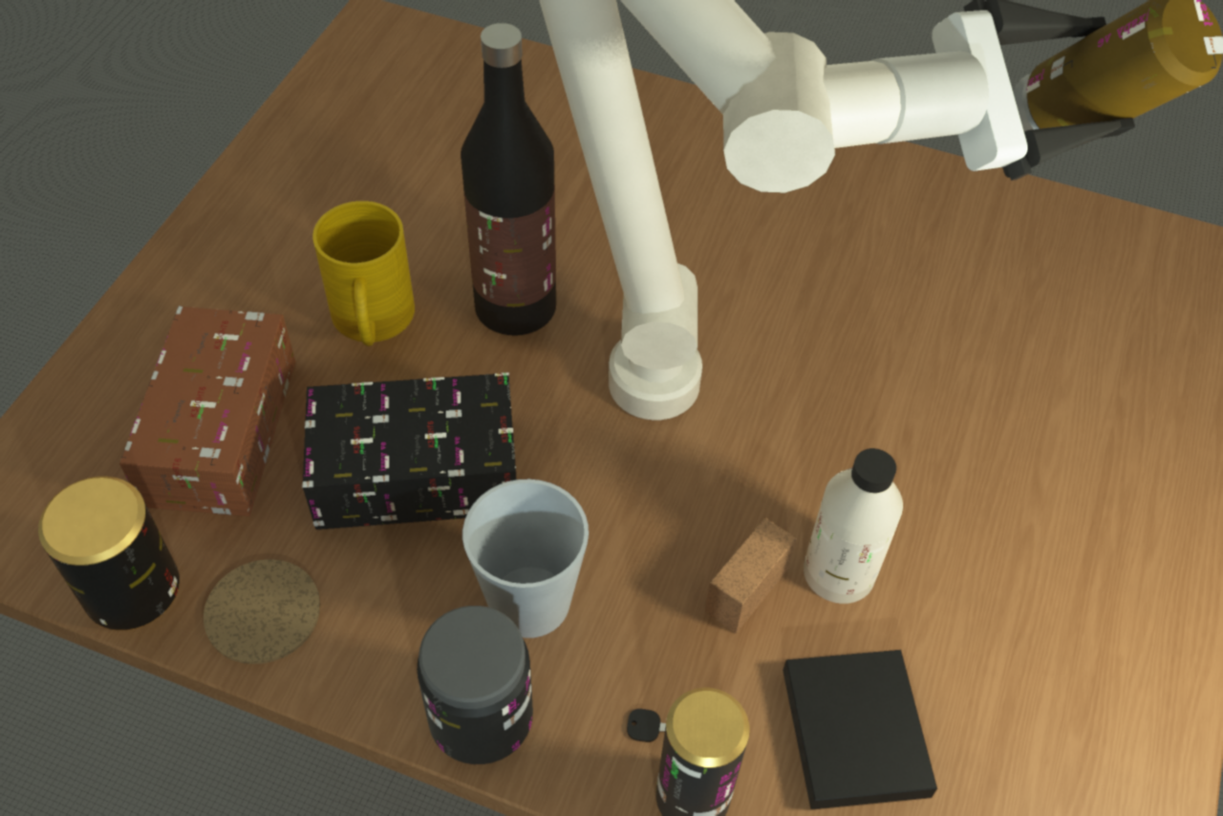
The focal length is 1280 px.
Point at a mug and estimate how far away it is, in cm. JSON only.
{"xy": [369, 283], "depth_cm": 109.8}
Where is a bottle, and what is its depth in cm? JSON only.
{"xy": [509, 197], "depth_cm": 102.9}
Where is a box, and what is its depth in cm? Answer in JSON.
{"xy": [405, 449], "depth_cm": 101.3}
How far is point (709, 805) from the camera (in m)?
0.86
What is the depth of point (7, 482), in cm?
106.3
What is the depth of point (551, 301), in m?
1.16
